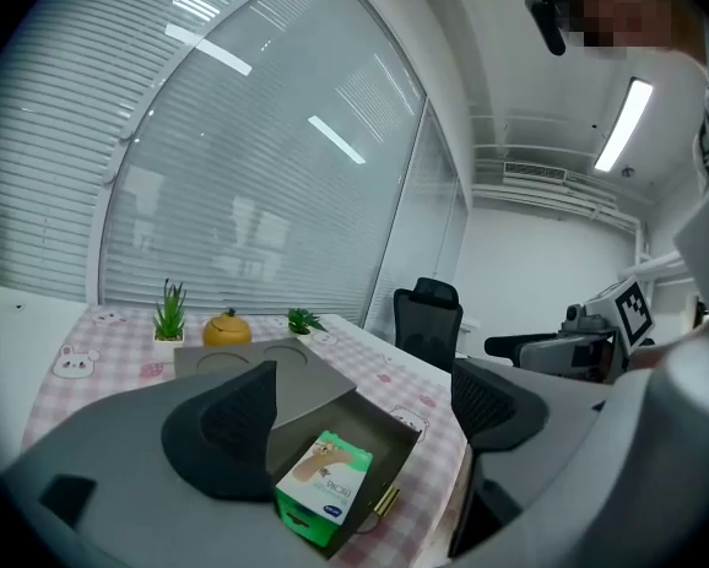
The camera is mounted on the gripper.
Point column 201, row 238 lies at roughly 39.1 cm from the camera.
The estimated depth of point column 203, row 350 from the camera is 24.4 cm.
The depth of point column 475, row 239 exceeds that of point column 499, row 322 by 34.8 cm.
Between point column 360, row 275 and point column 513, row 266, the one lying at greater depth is point column 513, row 266.
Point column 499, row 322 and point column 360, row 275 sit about 247.4 cm from each other.
